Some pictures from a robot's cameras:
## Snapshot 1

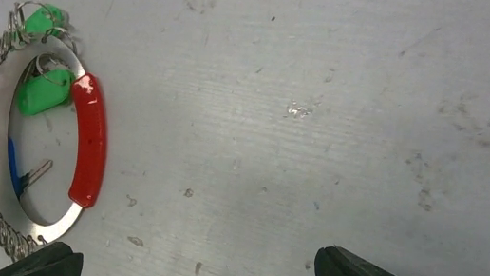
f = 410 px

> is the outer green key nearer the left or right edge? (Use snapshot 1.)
left
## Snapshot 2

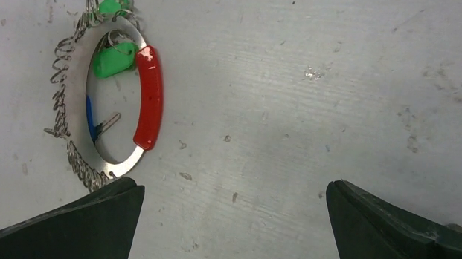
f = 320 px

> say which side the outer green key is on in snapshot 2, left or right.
left
